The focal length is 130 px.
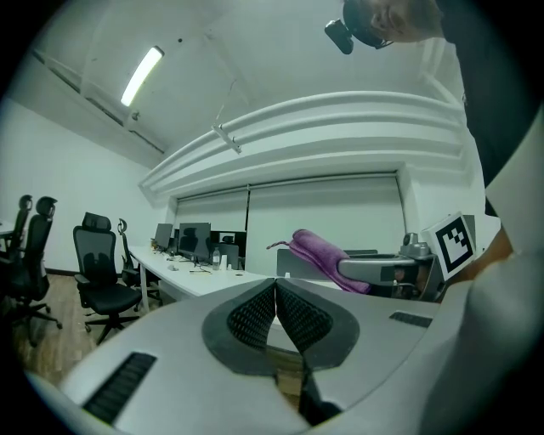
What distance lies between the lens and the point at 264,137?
3.597ft

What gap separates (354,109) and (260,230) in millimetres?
1833

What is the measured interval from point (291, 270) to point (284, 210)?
672 millimetres

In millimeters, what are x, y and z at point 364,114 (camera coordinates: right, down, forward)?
(732, -825, 738)

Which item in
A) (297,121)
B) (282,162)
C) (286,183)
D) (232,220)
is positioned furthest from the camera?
(232,220)

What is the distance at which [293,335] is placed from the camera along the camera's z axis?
0.076 meters

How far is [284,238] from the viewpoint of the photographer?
1356 millimetres

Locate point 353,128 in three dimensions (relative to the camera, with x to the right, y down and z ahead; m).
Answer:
(0.795, -0.876, 1.009)

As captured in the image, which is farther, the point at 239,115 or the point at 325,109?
the point at 239,115

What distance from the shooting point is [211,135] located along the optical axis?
105.8 centimetres

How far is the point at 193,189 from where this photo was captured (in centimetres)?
181.3

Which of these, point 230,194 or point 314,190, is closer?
point 314,190

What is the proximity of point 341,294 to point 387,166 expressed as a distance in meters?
1.548

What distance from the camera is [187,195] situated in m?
2.069

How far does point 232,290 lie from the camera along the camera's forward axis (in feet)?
0.274

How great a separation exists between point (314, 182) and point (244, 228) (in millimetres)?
996

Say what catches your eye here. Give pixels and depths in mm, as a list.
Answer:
- cloth [324, 253]: 174 mm

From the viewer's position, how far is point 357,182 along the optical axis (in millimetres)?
1198
